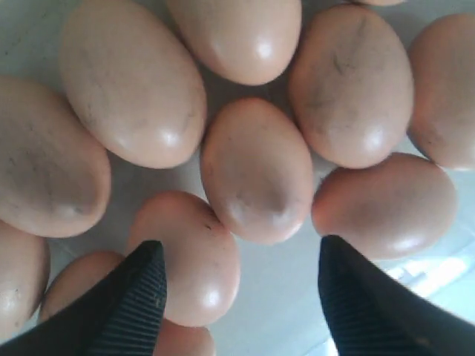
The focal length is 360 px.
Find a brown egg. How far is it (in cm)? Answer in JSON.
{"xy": [352, 88], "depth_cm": 11.8}
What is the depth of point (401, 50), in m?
0.119
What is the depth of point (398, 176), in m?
0.138
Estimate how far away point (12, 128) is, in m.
0.109
